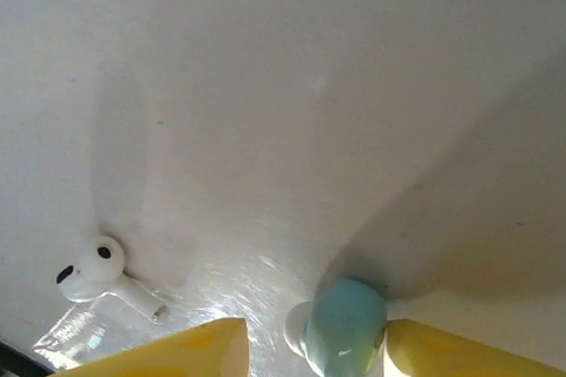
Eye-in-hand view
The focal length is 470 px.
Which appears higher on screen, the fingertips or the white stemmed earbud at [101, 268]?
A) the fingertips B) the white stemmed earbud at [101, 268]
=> B) the white stemmed earbud at [101, 268]
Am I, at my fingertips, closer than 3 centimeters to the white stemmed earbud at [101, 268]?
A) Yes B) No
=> B) No
